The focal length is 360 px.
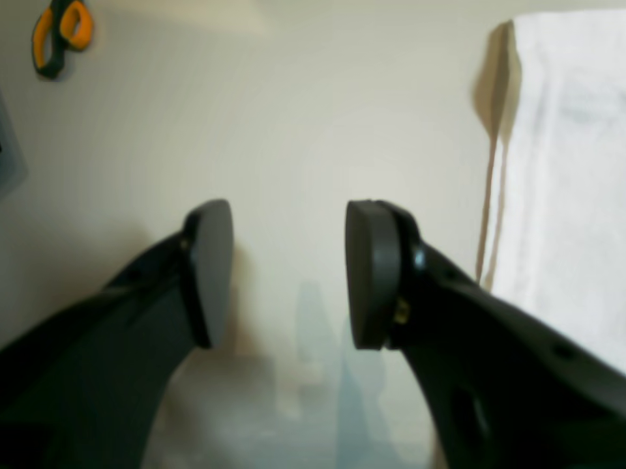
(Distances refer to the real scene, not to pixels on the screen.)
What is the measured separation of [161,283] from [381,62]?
20.6 centimetres

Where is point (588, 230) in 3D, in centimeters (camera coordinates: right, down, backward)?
(12.9, -0.2, -17.1)

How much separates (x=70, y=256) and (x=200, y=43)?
0.217m

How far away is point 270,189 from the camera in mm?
241

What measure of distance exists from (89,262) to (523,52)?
34.2 cm

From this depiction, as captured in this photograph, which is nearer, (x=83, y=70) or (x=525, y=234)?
(x=525, y=234)

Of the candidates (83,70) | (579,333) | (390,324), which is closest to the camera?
(390,324)

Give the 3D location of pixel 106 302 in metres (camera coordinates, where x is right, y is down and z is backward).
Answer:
(-0.041, 0.013, -0.067)

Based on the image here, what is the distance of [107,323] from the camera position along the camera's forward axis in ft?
0.206

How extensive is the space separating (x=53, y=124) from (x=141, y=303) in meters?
0.382

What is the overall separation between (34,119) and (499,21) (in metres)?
0.433

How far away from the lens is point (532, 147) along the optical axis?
18.6cm

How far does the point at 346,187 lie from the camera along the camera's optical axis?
0.219 m

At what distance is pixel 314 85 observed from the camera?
0.243 meters

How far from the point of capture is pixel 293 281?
221 millimetres

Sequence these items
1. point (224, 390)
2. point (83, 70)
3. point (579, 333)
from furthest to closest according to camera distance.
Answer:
point (83, 70) > point (224, 390) > point (579, 333)

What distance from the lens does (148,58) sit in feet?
1.037

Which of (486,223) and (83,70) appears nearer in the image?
(486,223)

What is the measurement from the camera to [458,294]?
2.87 inches

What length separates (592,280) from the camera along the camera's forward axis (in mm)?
166

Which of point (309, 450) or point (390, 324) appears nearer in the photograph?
point (390, 324)

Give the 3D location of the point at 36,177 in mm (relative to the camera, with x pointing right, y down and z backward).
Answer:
(-278, -57, -343)

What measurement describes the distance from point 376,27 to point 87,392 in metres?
0.252
